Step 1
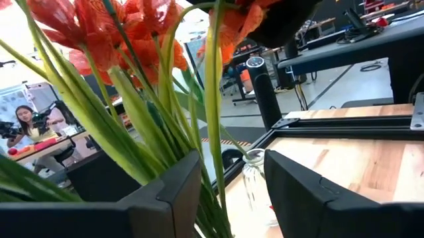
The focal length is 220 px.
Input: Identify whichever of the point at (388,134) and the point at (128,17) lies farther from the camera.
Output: the point at (388,134)
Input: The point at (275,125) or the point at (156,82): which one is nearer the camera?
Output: the point at (156,82)
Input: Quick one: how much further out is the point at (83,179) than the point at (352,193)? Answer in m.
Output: 2.104 m
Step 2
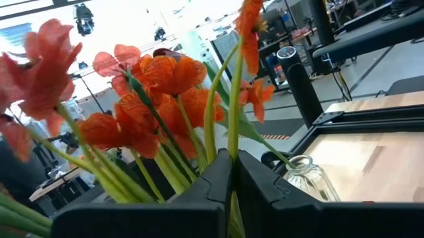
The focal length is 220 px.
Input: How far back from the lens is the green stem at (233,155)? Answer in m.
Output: 0.098 m
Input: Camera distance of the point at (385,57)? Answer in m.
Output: 3.162 m
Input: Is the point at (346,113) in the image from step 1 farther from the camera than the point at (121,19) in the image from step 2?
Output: nope
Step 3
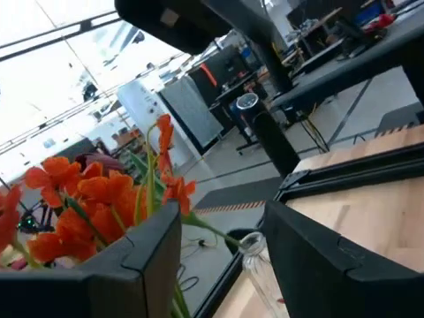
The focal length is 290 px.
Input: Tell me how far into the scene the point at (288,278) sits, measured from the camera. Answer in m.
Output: 0.085 m
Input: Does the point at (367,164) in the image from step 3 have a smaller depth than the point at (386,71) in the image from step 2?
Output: yep
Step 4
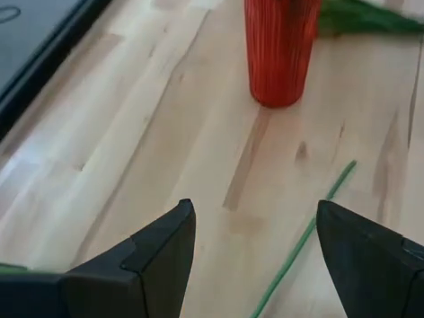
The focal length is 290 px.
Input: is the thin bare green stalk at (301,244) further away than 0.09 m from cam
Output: yep
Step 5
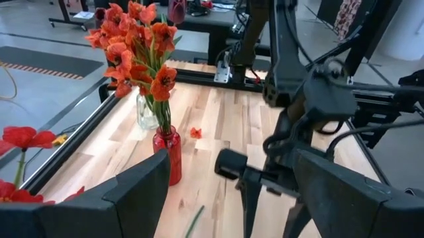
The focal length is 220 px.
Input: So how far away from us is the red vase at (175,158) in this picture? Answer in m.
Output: 0.413 m
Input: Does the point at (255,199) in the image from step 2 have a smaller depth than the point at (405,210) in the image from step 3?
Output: yep
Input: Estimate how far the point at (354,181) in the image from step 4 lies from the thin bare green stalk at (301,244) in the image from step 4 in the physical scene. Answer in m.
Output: 0.068 m
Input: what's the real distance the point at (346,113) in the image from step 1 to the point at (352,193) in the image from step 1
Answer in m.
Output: 0.580 m
